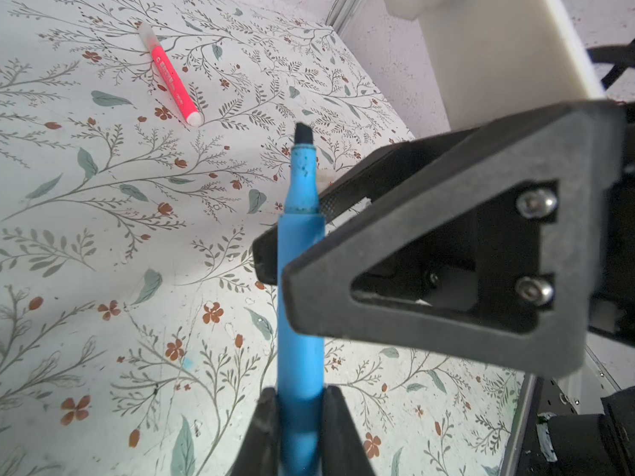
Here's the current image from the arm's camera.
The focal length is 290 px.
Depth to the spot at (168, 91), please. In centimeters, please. 30.5 centimeters
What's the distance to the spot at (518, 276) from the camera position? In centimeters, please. 7.9 centimeters
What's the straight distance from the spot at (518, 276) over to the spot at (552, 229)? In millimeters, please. 14 millimeters
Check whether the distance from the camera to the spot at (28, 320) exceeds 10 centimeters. Yes
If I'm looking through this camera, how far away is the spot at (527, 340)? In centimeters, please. 7.6 centimeters
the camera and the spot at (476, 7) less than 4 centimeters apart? No
